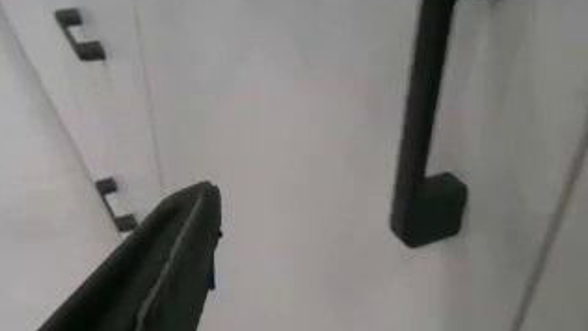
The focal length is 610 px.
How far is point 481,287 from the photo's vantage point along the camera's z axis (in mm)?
196

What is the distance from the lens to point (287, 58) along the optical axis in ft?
0.934

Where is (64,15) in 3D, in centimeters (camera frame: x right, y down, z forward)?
(-23.4, -15.5, 71.1)

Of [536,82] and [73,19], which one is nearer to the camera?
[536,82]

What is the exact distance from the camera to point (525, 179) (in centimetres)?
16.7

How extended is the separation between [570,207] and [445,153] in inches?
2.02

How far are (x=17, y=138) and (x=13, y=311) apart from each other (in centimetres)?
44.1

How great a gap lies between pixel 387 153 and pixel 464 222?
46 mm

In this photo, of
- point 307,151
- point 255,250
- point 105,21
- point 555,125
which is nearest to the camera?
point 555,125

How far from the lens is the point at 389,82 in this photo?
8.53 inches

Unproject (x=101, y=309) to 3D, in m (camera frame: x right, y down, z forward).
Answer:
(-0.027, 0.021, 0.093)

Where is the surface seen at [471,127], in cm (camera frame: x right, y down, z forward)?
(5.4, -1.2, 18.2)

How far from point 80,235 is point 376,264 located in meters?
0.878

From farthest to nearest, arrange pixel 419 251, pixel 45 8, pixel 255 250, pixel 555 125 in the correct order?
pixel 45 8 → pixel 255 250 → pixel 419 251 → pixel 555 125

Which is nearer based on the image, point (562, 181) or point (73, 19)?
point (562, 181)

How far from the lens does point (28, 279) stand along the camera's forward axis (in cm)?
97.6

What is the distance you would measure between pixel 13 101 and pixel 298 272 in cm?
119.5

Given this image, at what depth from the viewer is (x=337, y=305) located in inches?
12.01

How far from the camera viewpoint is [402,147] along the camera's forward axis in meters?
0.178

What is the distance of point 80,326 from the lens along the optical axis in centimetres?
8.9

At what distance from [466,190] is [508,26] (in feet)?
0.180

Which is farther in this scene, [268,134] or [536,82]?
[268,134]

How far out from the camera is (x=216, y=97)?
0.385m
